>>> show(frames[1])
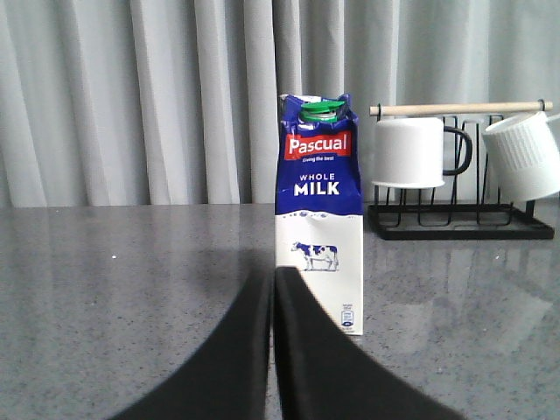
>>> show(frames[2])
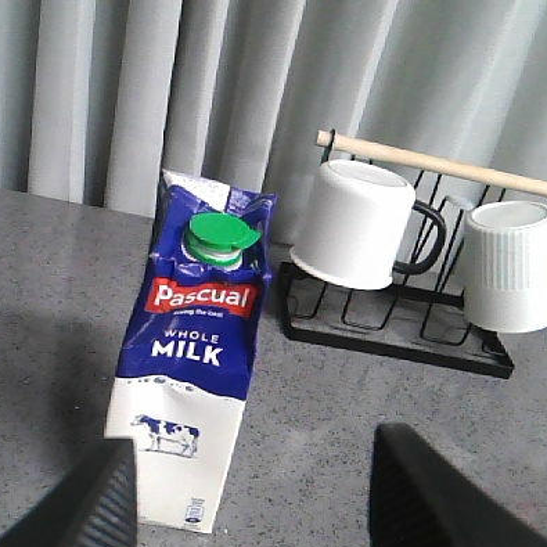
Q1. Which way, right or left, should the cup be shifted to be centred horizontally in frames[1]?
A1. Left.

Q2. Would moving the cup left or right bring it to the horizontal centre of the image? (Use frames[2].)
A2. Left.

